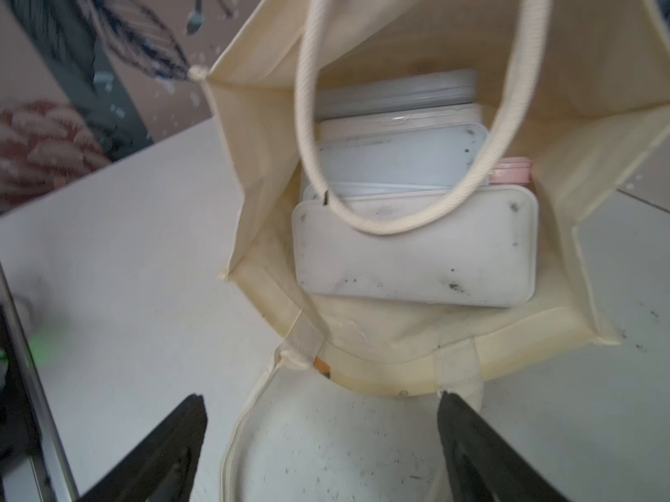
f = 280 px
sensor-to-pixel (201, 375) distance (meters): 0.283
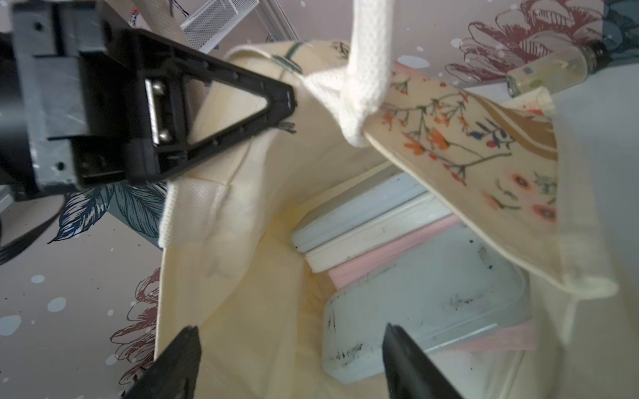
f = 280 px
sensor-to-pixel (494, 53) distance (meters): 0.537
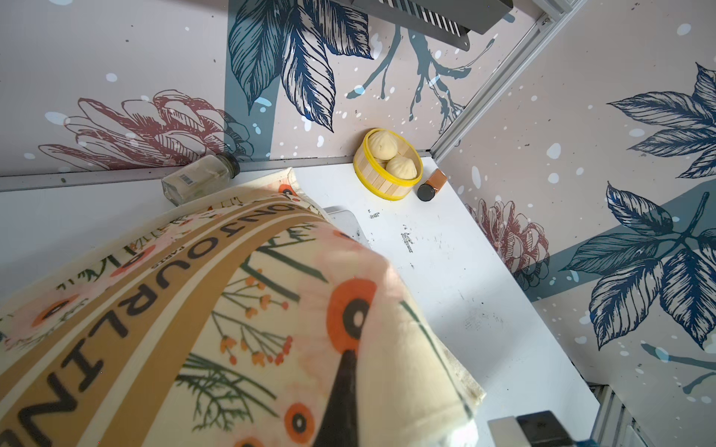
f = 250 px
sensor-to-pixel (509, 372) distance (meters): 0.503
